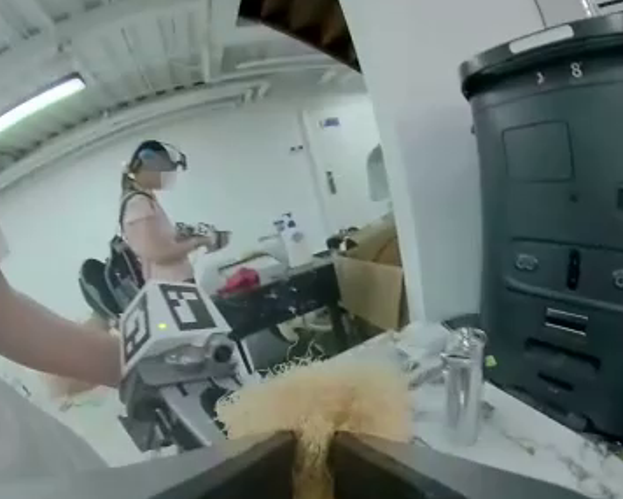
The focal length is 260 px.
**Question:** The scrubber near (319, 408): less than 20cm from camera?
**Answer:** yes

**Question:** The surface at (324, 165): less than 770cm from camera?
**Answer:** yes

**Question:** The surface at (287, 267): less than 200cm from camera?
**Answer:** yes

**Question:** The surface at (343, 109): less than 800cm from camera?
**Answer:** yes

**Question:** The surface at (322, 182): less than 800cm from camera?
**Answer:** yes

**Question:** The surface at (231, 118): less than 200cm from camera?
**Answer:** no

